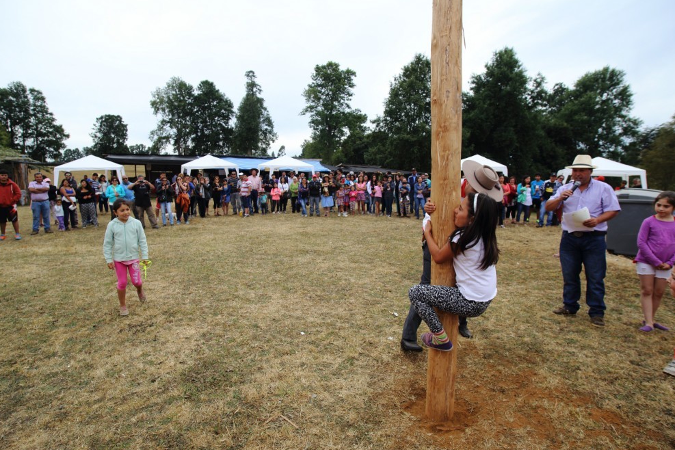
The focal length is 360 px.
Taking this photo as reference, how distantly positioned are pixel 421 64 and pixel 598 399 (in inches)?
1700

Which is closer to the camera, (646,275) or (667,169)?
(646,275)

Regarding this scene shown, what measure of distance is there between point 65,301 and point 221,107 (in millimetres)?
60603

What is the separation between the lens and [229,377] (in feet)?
11.7

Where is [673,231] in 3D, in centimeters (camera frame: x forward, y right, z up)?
(430, 396, -8)

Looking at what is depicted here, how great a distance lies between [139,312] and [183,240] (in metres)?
5.71

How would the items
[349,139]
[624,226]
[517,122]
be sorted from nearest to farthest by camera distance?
1. [624,226]
2. [517,122]
3. [349,139]

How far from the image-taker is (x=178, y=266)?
7.69 m

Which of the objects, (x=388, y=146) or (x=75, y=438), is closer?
(x=75, y=438)

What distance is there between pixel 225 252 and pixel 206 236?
2.58 meters

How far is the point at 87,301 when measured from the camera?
5.61 m

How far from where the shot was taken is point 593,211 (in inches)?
181

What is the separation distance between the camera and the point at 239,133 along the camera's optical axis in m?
60.3

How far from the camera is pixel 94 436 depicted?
2769mm

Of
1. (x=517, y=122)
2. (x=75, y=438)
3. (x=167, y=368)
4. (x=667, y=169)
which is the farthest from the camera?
(x=517, y=122)

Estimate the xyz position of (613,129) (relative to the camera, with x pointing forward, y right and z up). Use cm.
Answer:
(4464, 3376, 1170)

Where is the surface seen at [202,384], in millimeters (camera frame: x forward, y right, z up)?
(3441, -1281, -1517)

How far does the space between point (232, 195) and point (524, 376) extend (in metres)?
15.3

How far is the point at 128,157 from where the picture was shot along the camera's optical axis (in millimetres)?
32645

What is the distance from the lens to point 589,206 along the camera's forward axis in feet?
15.2

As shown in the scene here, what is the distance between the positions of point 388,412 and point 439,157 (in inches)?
83.6

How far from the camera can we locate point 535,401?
316cm

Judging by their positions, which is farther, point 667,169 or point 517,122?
point 517,122
